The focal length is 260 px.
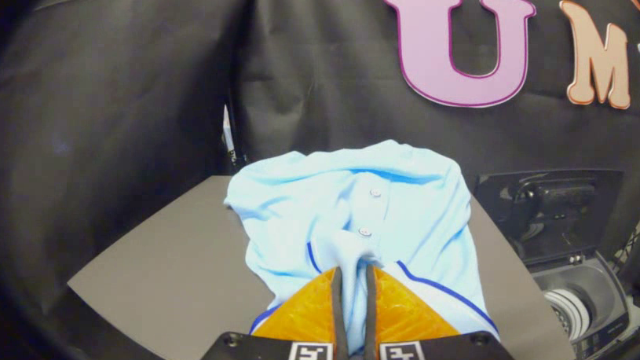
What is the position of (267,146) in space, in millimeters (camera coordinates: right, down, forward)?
(-107, -76, 508)

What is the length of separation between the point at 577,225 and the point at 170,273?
1.933 feet

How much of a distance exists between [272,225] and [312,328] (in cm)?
12.5

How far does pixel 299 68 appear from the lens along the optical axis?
0.44m

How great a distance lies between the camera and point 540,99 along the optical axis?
34.7 centimetres

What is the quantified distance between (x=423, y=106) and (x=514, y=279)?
0.39 meters

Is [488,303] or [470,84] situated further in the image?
[470,84]

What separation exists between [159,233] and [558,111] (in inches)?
27.64

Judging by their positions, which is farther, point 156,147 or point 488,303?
point 156,147

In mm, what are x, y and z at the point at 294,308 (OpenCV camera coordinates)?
(-13, 62, 97)

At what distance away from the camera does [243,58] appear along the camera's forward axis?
43.5cm

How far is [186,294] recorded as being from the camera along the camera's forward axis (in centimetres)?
14.7

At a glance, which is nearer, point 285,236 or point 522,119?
point 285,236

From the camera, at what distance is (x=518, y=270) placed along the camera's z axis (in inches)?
4.98

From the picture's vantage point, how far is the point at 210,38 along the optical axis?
337mm

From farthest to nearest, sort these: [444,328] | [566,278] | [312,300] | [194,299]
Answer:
[566,278] → [194,299] → [312,300] → [444,328]

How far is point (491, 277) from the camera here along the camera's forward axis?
130 millimetres

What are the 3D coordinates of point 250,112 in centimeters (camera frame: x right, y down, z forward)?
(-14.2, -15.0, 48.4)

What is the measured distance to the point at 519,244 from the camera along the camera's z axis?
335mm

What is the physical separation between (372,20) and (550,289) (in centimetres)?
69.7

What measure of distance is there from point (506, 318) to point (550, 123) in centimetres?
51.1

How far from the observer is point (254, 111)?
1.580ft

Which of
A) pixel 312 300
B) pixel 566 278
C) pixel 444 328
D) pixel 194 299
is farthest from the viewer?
pixel 566 278
